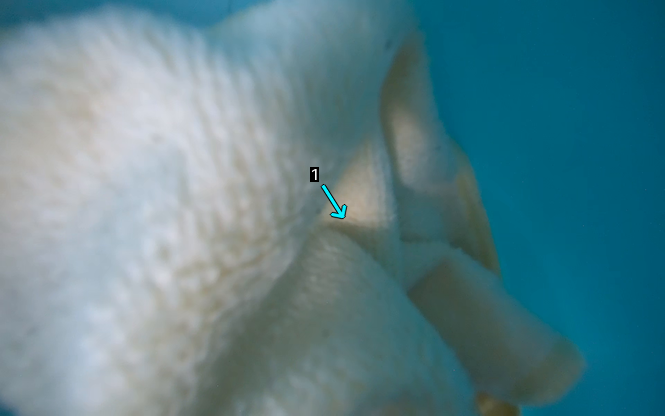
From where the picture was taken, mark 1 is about 0.072 meters away.
